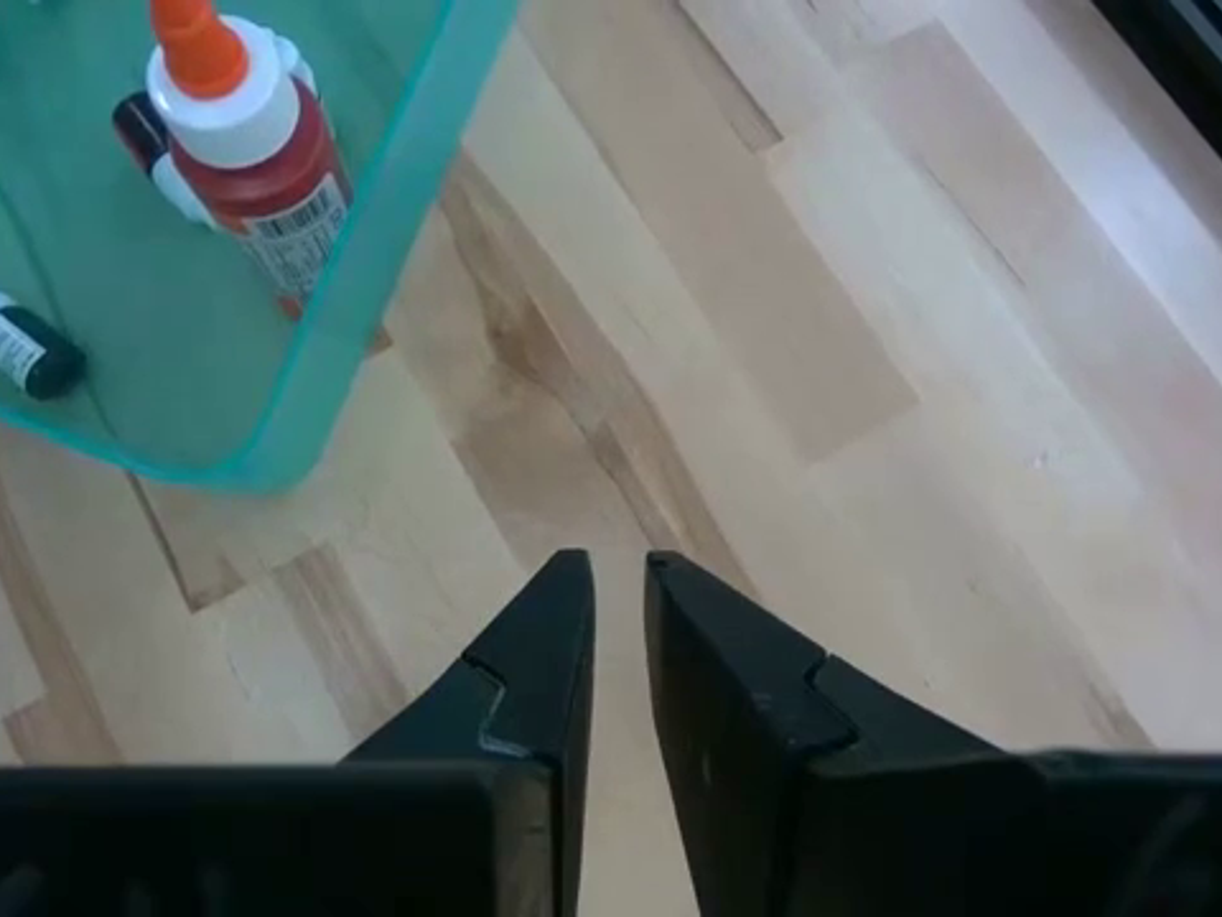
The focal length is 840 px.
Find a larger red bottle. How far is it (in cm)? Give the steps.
Position in the image: (255, 149)
Opposite edges: (184, 175), (320, 107)
Apparent size = sqrt((320 - 184)**2 + (175 - 107)**2) = 152 px
Real size ~ 3.3 cm
Depth = focal length * real size / apparent size = 840 * 3.3 / 152 = 18.2 cm
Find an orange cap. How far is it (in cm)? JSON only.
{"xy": [204, 49], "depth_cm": 15.8}
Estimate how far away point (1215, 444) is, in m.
0.254
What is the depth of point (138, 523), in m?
0.241
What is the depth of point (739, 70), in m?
0.281
